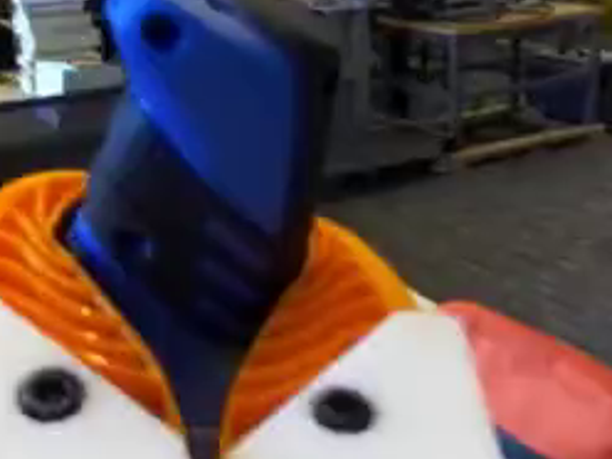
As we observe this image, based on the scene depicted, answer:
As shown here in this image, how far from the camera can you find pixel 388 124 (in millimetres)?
4791

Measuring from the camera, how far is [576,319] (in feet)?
9.930

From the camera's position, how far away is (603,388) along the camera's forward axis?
689 mm

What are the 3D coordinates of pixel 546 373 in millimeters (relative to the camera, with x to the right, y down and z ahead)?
(179, 108, 725)

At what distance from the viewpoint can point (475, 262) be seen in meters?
3.442

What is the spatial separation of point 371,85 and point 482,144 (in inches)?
26.28

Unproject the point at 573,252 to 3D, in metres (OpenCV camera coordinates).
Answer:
(0.984, 0.079, 3.542)

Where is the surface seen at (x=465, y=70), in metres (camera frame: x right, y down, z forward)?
(0.860, -0.880, 5.045)

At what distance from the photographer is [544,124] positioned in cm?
499.3

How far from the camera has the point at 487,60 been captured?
16.751ft

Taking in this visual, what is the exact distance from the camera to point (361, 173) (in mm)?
4273

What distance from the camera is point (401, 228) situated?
12.337ft

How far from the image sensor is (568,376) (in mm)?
709
